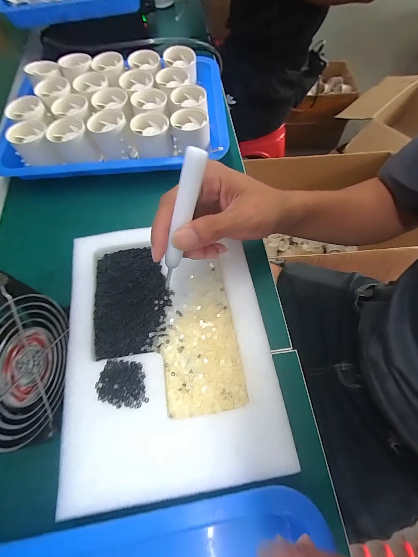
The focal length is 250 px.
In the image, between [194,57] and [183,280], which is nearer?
[183,280]

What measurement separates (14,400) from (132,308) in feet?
0.37

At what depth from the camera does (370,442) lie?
1.117ft

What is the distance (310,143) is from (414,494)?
4.911 feet

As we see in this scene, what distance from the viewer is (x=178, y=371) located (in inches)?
9.30

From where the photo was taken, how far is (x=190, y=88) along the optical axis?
1.202 ft

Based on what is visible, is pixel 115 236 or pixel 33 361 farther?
pixel 115 236

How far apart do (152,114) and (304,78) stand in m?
0.61

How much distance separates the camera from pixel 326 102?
3.954ft

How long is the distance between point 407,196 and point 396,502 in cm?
39.4

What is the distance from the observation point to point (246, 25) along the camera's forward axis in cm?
62.6

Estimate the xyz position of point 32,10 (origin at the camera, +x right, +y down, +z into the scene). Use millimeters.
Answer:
(-288, -438, 411)

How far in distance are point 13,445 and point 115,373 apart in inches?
3.13

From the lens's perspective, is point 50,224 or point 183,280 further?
point 50,224

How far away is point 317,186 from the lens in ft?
2.92

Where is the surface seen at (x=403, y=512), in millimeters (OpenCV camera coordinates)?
(258, 310, 333)

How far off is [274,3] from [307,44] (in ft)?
0.52

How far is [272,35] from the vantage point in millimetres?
603

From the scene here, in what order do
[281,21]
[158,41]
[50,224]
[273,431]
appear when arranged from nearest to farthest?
[273,431] → [50,224] → [158,41] → [281,21]

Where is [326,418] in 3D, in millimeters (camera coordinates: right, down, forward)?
(168, 201, 360)

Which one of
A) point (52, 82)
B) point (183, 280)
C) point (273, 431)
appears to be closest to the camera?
point (273, 431)

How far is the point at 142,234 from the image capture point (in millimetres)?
286

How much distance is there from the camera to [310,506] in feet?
0.60
